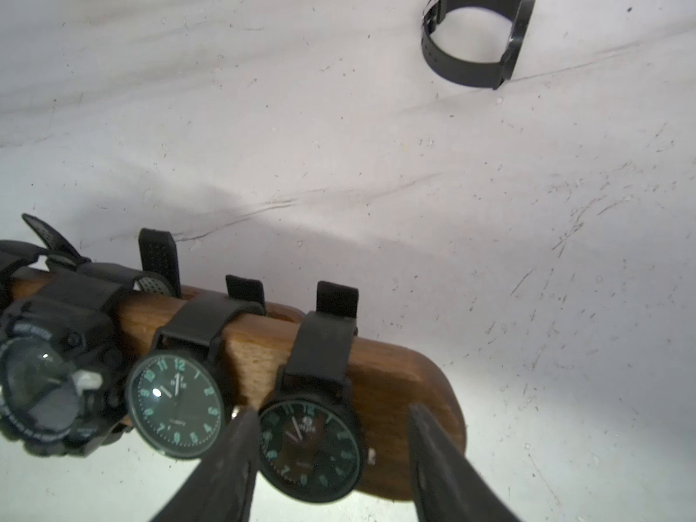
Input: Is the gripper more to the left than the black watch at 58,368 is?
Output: Nope.
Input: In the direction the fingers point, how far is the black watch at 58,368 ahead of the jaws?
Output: Still 1.3 cm.
